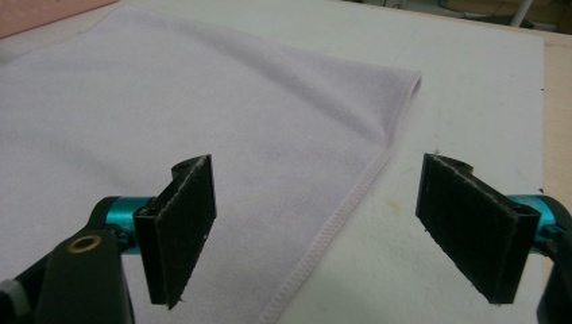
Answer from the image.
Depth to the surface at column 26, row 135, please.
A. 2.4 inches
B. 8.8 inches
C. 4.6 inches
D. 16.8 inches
B. 8.8 inches
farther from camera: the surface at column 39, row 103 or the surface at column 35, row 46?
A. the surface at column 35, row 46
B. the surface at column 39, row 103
A. the surface at column 35, row 46
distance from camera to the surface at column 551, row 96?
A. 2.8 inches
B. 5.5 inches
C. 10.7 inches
C. 10.7 inches
